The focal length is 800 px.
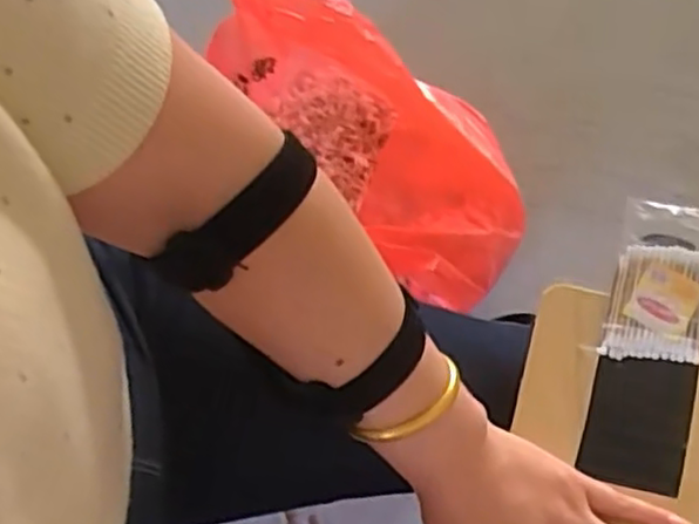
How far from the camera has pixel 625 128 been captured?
110.8 centimetres

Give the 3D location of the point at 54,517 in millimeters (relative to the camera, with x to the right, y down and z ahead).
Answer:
(-91, 80, 263)

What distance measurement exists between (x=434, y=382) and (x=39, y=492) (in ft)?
0.662

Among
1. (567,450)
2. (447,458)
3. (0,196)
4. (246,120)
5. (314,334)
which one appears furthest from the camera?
(567,450)

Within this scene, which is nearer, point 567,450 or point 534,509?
point 534,509

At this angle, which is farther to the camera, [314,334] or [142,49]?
[314,334]

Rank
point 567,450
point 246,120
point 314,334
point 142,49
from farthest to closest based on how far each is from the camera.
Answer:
point 567,450 → point 314,334 → point 246,120 → point 142,49

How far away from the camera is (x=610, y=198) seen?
1079 mm

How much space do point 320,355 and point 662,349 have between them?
240 millimetres

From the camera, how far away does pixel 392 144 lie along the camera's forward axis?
0.983 m

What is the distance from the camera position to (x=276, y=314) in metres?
0.354

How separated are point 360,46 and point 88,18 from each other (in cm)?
57.0

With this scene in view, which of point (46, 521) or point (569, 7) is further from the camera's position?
point (569, 7)

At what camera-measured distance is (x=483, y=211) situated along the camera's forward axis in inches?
37.31

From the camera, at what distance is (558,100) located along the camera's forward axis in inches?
45.00

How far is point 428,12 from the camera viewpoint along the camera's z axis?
1.229 m

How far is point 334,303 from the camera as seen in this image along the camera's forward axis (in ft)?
1.180

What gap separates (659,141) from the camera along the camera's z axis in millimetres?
1090

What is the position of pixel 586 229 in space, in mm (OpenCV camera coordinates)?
(328, -45, 1074)

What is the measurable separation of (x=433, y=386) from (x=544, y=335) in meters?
0.142

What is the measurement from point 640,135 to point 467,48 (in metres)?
0.289

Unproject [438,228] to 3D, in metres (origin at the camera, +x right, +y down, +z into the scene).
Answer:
(0.103, -0.039, 0.915)
